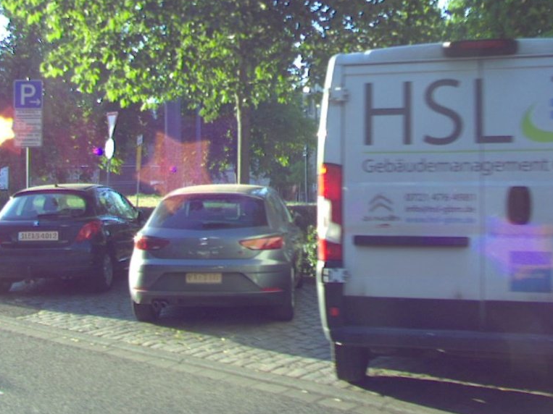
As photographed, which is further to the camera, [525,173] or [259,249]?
[259,249]

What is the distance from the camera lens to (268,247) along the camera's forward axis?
7273mm

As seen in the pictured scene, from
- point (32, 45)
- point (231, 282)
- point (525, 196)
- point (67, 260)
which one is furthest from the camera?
point (32, 45)

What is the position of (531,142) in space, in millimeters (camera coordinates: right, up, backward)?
(1492, 373, -4285)

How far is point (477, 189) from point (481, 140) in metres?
0.29

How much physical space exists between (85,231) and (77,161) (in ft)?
107

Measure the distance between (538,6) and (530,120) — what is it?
13.4 feet

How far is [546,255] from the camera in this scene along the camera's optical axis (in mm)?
4253

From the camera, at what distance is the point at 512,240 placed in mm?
4291

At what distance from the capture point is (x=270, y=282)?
716 cm

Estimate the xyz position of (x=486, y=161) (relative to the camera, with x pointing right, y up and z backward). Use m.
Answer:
(1.24, 0.27, -4.33)

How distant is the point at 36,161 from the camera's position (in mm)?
42024

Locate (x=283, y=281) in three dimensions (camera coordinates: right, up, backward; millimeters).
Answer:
(68, -707, -7186)

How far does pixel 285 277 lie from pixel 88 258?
3.25m

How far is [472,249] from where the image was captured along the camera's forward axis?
4.37m

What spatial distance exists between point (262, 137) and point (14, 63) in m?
13.7

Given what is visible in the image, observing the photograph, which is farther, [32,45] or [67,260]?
[32,45]

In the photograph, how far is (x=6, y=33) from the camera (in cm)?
3727

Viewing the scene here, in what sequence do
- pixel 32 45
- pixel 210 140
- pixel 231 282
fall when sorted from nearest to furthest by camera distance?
1. pixel 231 282
2. pixel 32 45
3. pixel 210 140

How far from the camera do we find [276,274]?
723 cm

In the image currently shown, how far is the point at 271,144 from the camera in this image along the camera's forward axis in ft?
132

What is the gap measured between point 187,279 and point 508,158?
370cm

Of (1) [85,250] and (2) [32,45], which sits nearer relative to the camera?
(1) [85,250]
